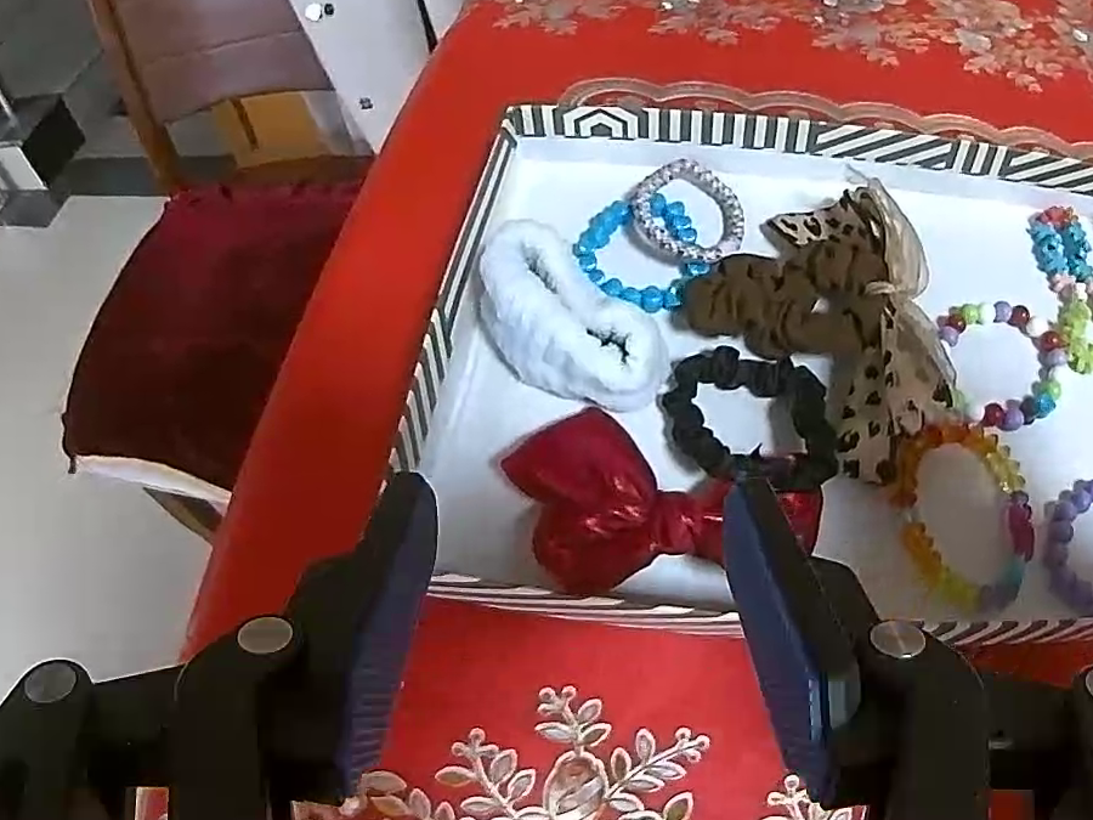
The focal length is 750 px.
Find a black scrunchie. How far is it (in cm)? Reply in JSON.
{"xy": [783, 383], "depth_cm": 28.0}
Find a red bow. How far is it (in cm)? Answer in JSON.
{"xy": [609, 514], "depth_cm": 24.1}
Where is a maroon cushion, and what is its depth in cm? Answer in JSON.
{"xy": [183, 350], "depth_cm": 72.5}
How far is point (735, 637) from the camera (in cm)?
23.0
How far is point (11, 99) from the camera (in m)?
1.60
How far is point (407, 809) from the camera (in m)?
0.20
